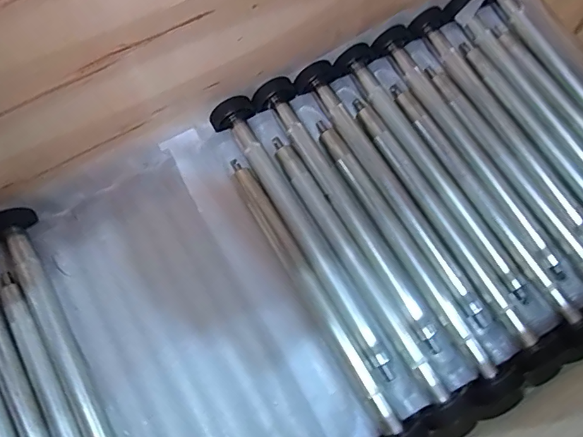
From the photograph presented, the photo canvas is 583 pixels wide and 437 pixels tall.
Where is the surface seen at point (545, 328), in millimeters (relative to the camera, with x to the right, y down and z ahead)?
(341, 148, 601)

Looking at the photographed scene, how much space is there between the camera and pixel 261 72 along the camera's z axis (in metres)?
0.670

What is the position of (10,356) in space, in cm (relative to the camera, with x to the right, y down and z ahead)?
(-35.6, 17.5, 57.9)

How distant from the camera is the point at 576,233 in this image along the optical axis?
63.9 centimetres

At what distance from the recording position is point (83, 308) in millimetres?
620

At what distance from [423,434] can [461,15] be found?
0.636 meters

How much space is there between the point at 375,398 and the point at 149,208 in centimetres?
40.8

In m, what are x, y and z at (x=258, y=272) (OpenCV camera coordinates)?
(-0.046, 0.075, 0.625)

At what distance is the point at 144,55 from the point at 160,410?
1.438ft

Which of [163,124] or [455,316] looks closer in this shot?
[455,316]

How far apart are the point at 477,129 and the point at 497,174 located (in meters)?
0.077

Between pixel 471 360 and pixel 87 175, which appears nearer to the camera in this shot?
pixel 471 360

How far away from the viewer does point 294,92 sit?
2.254 ft

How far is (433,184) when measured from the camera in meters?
0.659

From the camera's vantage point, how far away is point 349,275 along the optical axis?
618mm

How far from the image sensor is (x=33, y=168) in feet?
1.959

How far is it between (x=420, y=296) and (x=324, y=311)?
0.431 feet

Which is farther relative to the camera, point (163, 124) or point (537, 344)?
point (163, 124)

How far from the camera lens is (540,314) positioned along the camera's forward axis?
0.611m

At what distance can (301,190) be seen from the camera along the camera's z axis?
656 millimetres

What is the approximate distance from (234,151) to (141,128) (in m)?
0.133
